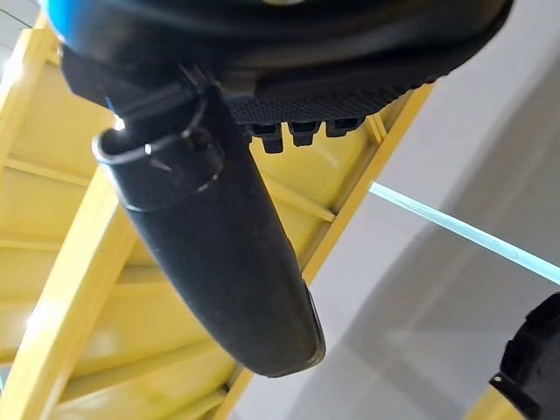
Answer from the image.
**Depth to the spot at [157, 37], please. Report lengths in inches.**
1.8

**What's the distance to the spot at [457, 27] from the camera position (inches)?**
1.9

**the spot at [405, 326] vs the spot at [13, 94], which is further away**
spot at [405, 326]

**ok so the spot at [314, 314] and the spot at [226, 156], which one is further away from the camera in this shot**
spot at [314, 314]

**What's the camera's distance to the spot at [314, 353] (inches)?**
3.2

